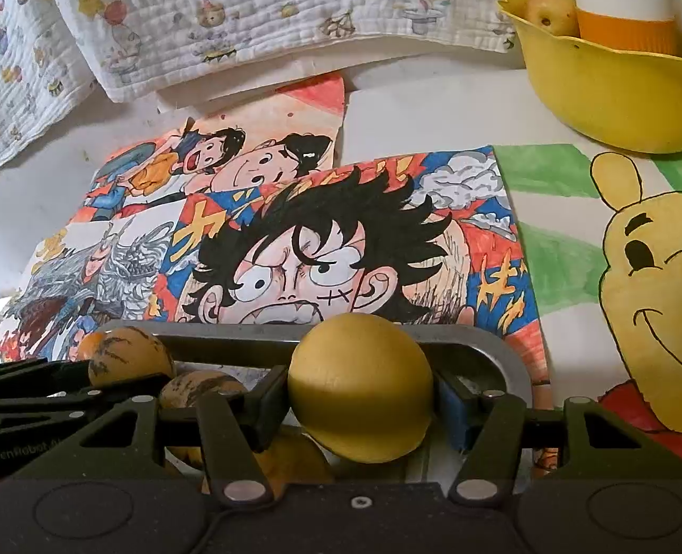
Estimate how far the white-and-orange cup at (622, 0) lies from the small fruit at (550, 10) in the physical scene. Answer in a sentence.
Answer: It's about 74 mm.
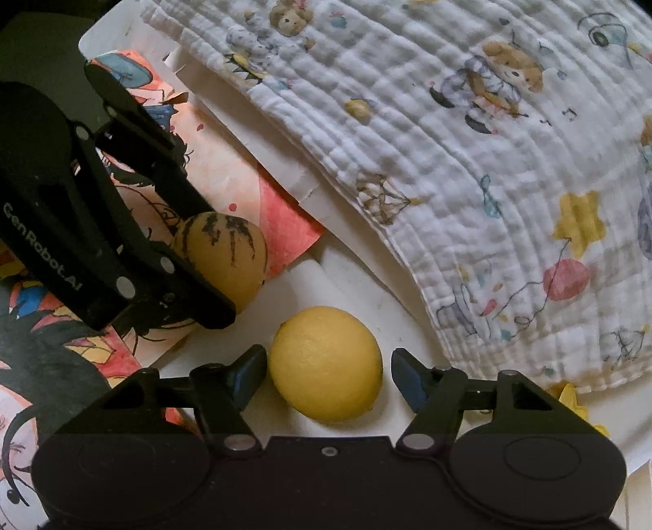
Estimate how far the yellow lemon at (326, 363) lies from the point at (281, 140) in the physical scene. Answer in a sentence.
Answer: It's about 145 mm.
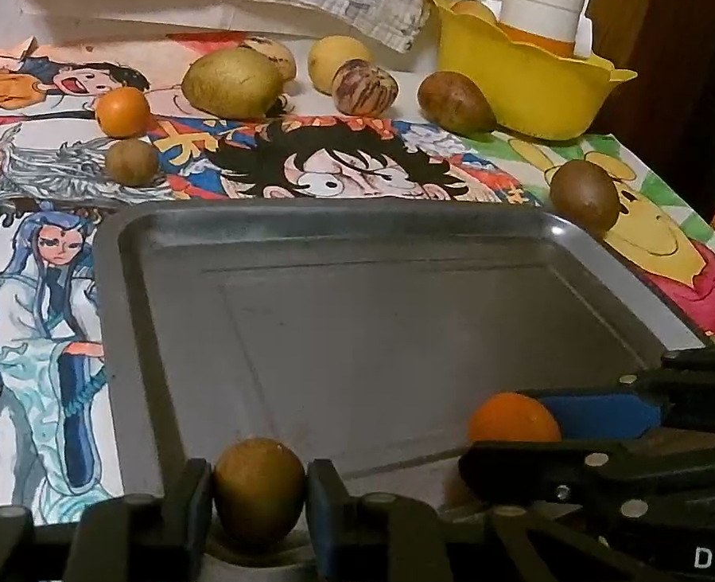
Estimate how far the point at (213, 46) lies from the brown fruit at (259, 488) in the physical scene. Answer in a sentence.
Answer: It's about 485 mm.
